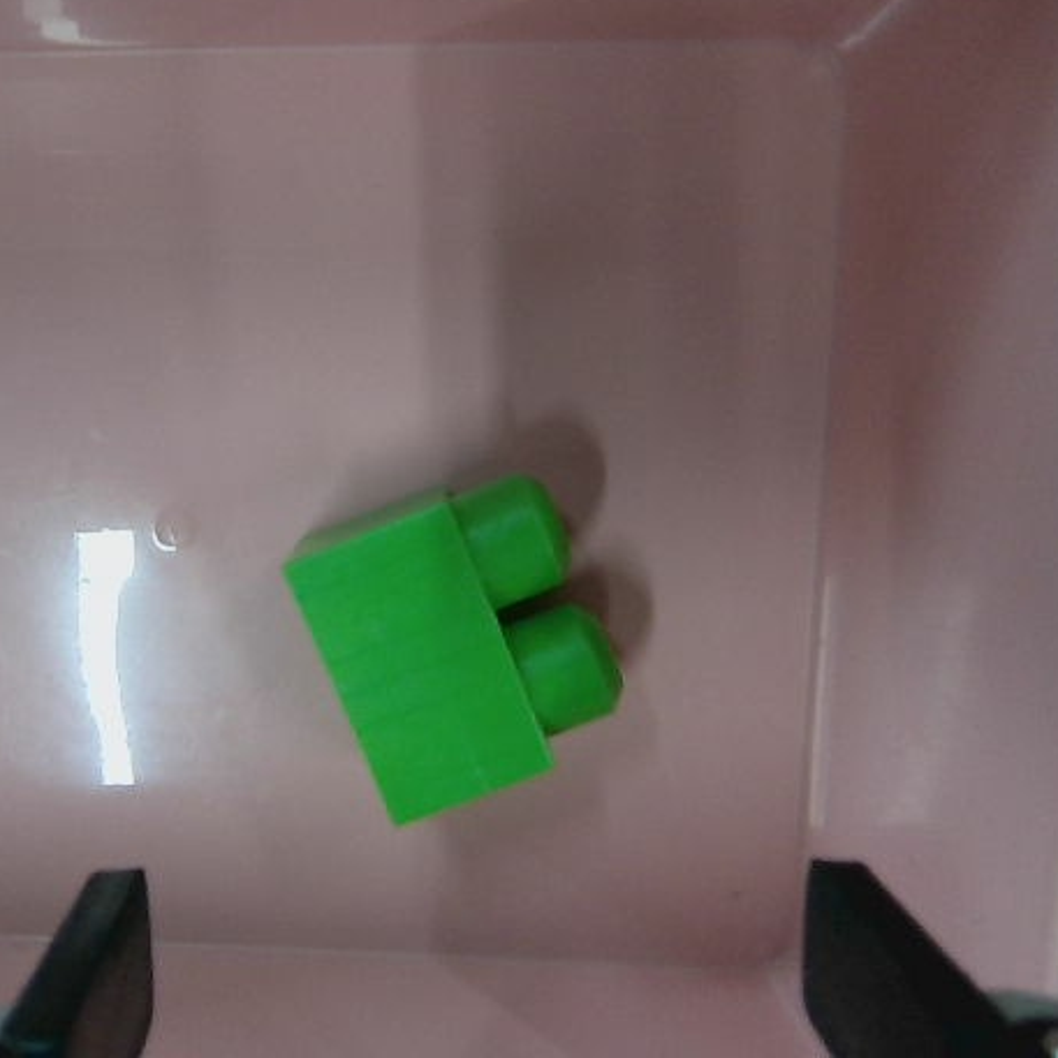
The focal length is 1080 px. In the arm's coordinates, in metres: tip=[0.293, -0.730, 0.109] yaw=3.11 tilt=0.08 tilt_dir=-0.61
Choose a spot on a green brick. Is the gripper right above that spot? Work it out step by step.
Green brick: at (443, 656)
Spot straight below the gripper: (471, 749)
Error right in the image ≈ -0.006 m
Error up in the image ≈ 0.021 m
Image right, in the arm's axes = (cos(yaw), sin(yaw)) = (cos(3.11), sin(3.11)) = (-1.000, 0.032)
Image up, in the arm's axes = (-sin(yaw), cos(yaw)) = (-0.032, -1.000)
Move = error right * image right + error up * image up = -0.006 * (-1.000, 0.032) + 0.021 * (-0.032, -1.000) = (0.005, -0.021) m
New position = tip + move = (0.293, -0.730) + (0.005, -0.021) = (0.298, -0.751) m
Length of the move = sqrt(0.005^2 + (-0.021)^2) = 0.022 m
Lined up (within 0.02 m)? 0.022 >= 0.02, so no
